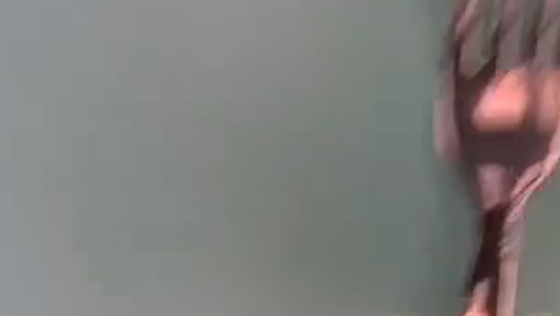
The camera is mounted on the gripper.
<question>distance from camera to the spot at x=485, y=271?</question>
<answer>11.5 cm</answer>
<question>How far from the spot at x=31, y=258 is the spot at x=297, y=69?</question>
<answer>6.4 cm</answer>
<question>the camera and the spot at x=246, y=246 less than 8 cm apart?</question>
<answer>no</answer>
